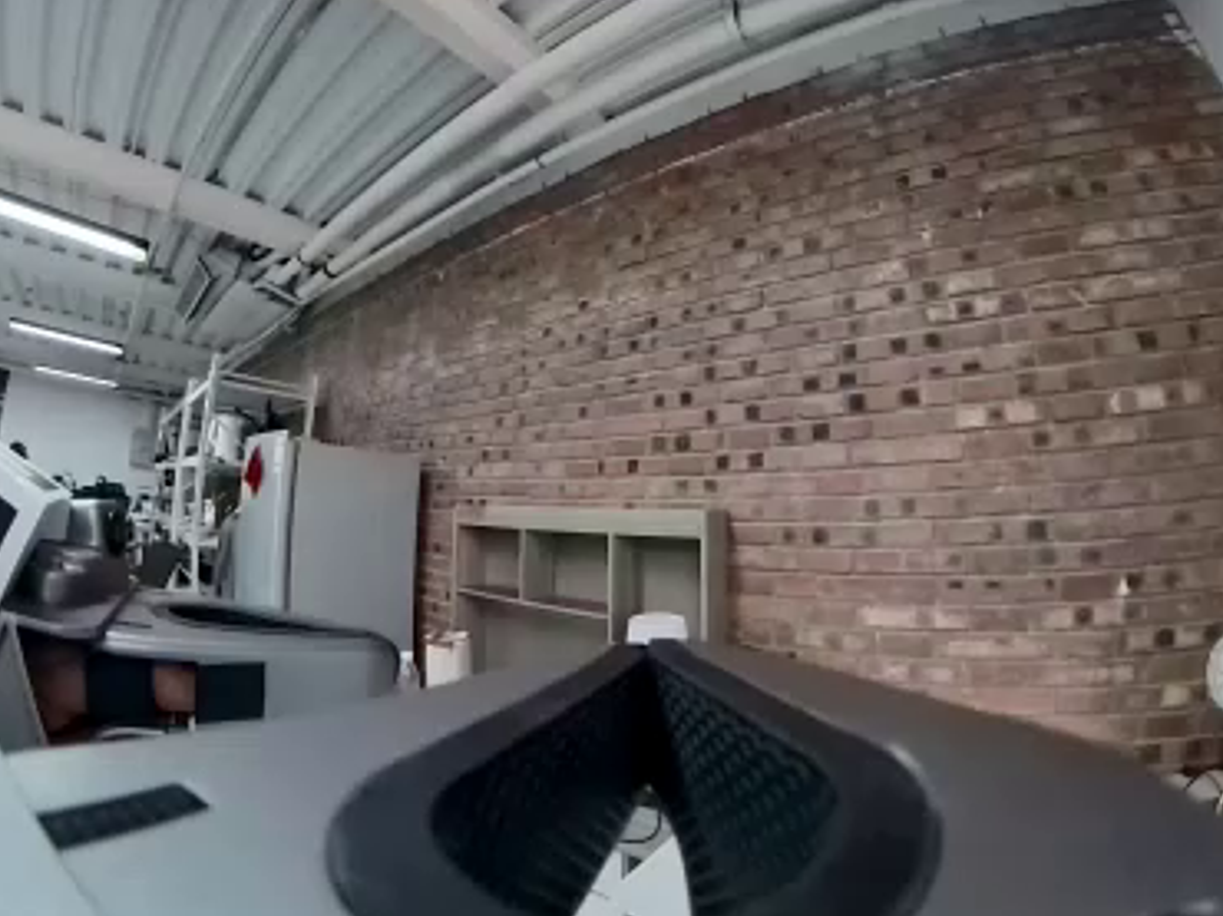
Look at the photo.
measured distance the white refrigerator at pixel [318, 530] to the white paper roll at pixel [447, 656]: 64.3 cm
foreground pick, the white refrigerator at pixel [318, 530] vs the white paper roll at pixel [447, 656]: The white paper roll
